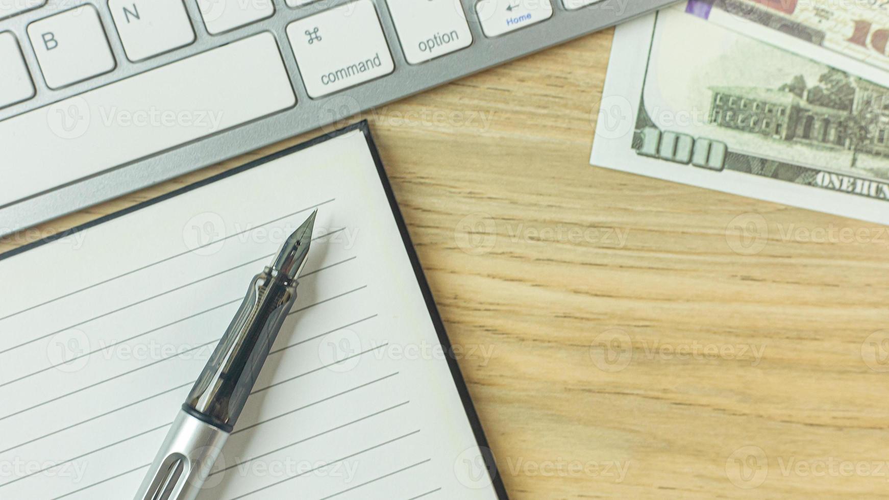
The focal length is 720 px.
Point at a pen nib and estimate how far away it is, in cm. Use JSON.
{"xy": [295, 250], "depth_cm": 15.3}
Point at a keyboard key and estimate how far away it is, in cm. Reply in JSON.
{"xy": [71, 46], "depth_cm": 15.0}
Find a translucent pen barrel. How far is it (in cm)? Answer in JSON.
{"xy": [243, 351], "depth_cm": 14.8}
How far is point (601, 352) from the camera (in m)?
0.17
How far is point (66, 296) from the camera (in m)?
0.16
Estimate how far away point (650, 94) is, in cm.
17.0
